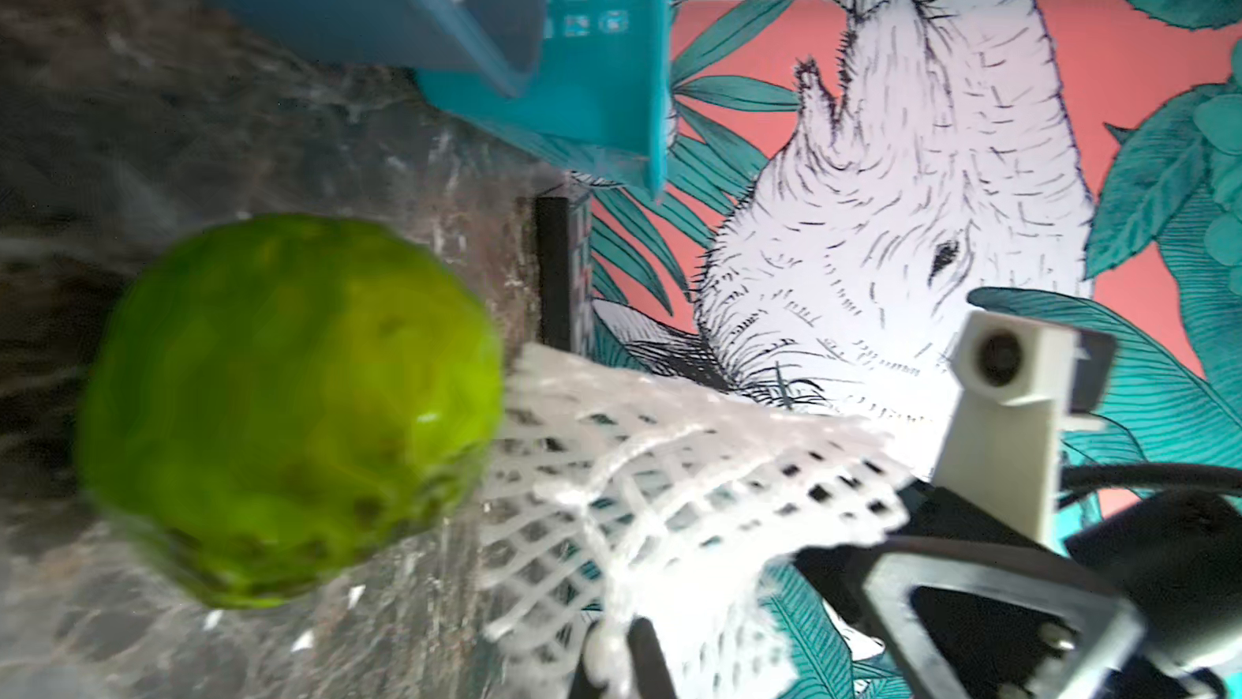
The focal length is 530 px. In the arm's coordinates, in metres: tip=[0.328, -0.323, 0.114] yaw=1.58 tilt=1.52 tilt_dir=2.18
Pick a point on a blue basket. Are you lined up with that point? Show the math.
Blue basket: at (586, 118)
Where the gripper would land, going straight down: (101, 632)
Gap right in the image: about 0.084 m
Gap up in the image: about 0.141 m
Image right, in the arm's axes = (cos(yaw), sin(yaw)) = (cos(1.58), sin(1.58)) = (-0.009, 1.000)
Image up, in the arm's axes = (-sin(yaw), cos(yaw)) = (-1.000, -0.009)
Move = gap right * image right + gap up * image up = 0.084 * (-0.009, 1.000) + 0.141 * (-1.000, -0.009) = (-0.142, 0.083) m
Goal = tip + move = (0.328, -0.323) + (-0.142, 0.083) = (0.186, -0.240) m
Distance to move = sqrt((-0.142)^2 + 0.083^2) = 0.164 m
Lined up (within 0.02 m)? 0.164 >= 0.02, so no
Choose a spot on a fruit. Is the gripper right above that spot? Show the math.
Fruit: at (292, 407)
Where the gripper would land, going straight down: (101, 632)
Gap right in the image: about -0.025 m (as if seen from straight overhead; perspective puts the point's pixel right of the landing spot)
Gap up in the image: about 0.039 m
Image right, in the arm's axes = (cos(yaw), sin(yaw)) = (cos(1.58), sin(1.58)) = (-0.009, 1.000)
Image up, in the arm's axes = (-sin(yaw), cos(yaw)) = (-1.000, -0.009)
Move = gap right * image right + gap up * image up = -0.025 * (-0.009, 1.000) + 0.039 * (-1.000, -0.009) = (-0.039, -0.025) m
Goal = tip + move = (0.328, -0.323) + (-0.039, -0.025) = (0.289, -0.348) m
Distance to move = sqrt((-0.039)^2 + (-0.025)^2) = 0.046 m
Lined up (within 0.02 m)? 0.046 >= 0.02, so no
